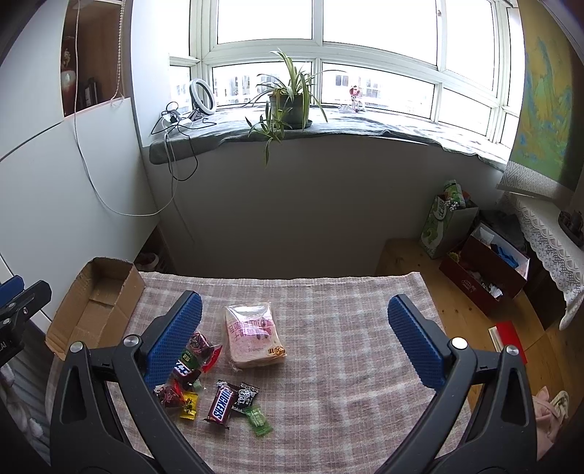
Estimate the distance between the camera and the brown bar at (221,402).
[A] 229 millimeters
[B] 74 millimeters
[C] 130 millimeters
-> A
what depth is the surface at (246,335) at
[A] 293 millimeters
[B] 142 millimeters
[C] 606 millimeters
[D] 68 millimeters
-> A
Looking at this photo, what's the depth of the surface at (258,368)?
[A] 187 millimeters
[B] 294 millimeters
-> B
